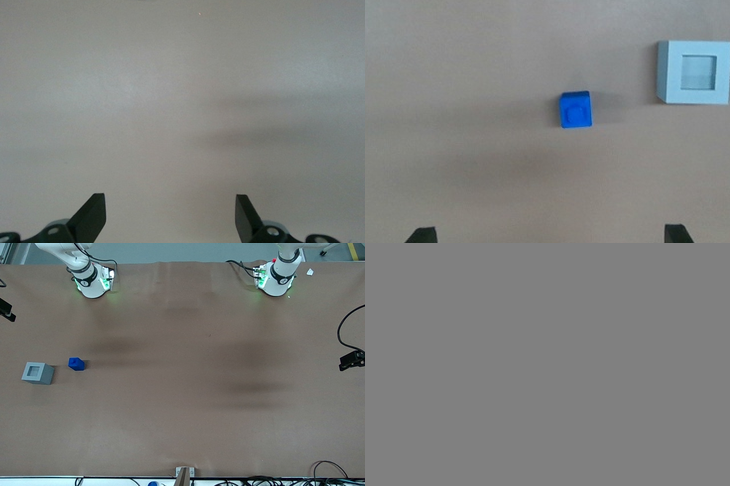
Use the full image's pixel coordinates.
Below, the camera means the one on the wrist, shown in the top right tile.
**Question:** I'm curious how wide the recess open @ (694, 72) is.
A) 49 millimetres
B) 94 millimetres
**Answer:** A) 49 millimetres

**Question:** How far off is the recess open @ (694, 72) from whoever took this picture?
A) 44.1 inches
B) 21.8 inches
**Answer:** B) 21.8 inches

